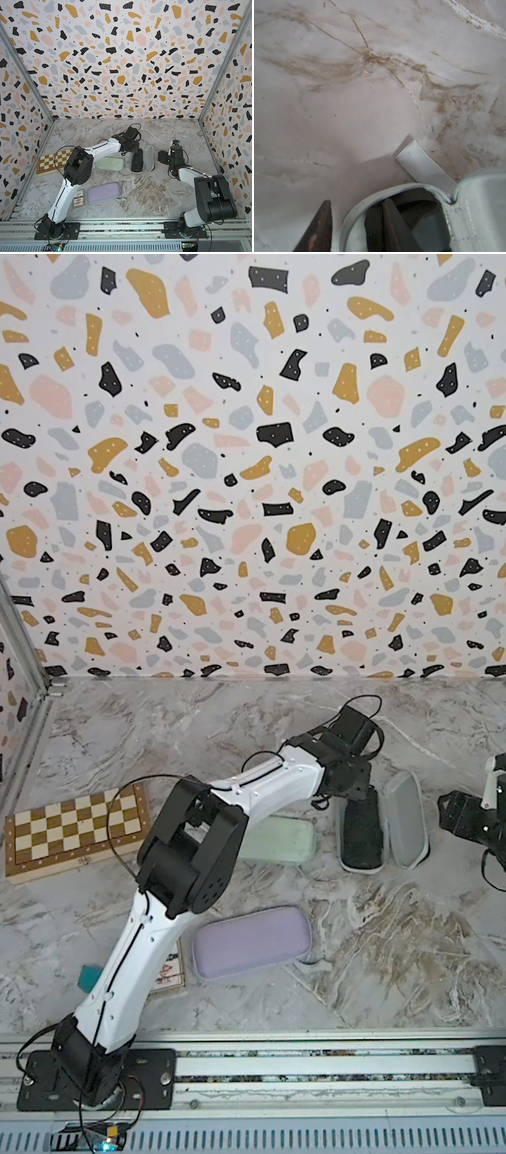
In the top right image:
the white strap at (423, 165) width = 2.3 cm.
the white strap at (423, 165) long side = 5.7 cm.
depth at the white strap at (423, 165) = 13.0 cm.
